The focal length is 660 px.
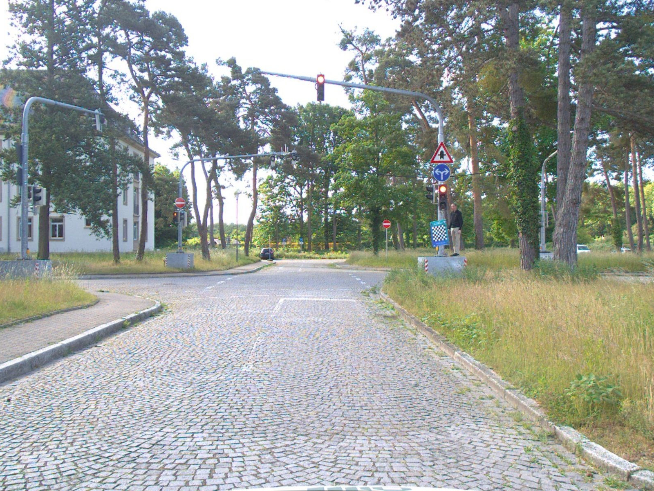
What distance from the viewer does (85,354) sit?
415 inches

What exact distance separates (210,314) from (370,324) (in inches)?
160

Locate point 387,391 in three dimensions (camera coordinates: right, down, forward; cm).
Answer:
(67, 153, 729)

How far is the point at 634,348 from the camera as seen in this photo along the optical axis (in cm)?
668

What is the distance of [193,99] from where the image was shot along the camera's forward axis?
150 feet

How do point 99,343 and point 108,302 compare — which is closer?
point 99,343

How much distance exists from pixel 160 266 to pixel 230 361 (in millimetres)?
36070

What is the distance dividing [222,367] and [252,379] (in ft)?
3.01

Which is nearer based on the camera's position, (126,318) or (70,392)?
(70,392)

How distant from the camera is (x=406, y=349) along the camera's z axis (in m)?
10.4

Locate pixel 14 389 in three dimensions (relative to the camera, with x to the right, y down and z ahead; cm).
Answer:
(-366, 161, 772)

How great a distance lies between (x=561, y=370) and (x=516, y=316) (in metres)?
2.54

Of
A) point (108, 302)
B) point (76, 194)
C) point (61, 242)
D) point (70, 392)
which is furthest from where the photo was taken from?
point (61, 242)

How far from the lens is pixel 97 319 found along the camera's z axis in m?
13.5

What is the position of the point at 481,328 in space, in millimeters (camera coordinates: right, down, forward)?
(2414, 1231, 10305)

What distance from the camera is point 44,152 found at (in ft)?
113

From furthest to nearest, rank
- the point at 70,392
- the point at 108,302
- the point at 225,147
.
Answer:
the point at 225,147, the point at 108,302, the point at 70,392

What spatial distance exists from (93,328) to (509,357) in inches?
303

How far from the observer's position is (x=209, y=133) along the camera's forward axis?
43.1m

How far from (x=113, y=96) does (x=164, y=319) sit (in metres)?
28.1

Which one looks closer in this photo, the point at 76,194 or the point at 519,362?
the point at 519,362

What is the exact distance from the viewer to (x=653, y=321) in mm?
8577

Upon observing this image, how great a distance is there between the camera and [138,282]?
29278mm
